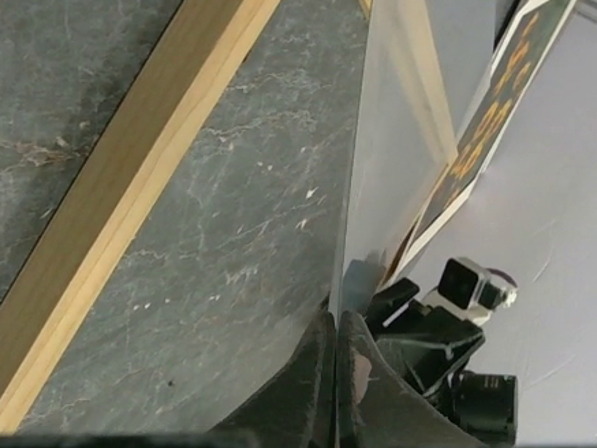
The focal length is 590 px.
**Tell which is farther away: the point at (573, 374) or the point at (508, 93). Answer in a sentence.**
The point at (573, 374) is farther.

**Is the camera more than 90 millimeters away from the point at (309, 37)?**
Yes.

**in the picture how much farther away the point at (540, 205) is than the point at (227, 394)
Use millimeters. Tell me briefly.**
Roughly 465 millimeters.

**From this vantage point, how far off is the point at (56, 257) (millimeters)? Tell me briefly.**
Close to 163 millimeters.

